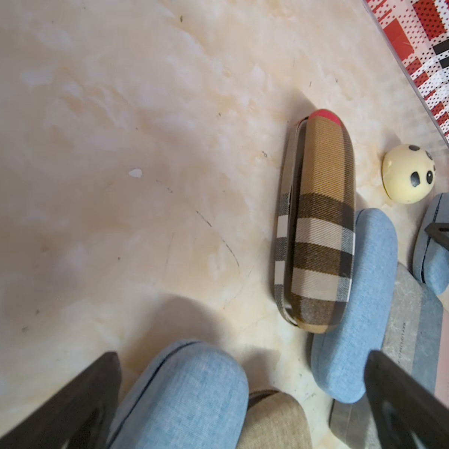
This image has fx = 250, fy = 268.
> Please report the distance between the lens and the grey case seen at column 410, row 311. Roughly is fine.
259 millimeters
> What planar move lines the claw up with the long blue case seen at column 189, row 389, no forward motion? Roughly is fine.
24 millimeters left, 29 millimeters down
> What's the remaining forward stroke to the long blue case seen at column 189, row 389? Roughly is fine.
9 millimeters
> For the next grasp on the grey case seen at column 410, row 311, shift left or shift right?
right
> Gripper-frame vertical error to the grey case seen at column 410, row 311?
105 millimeters down
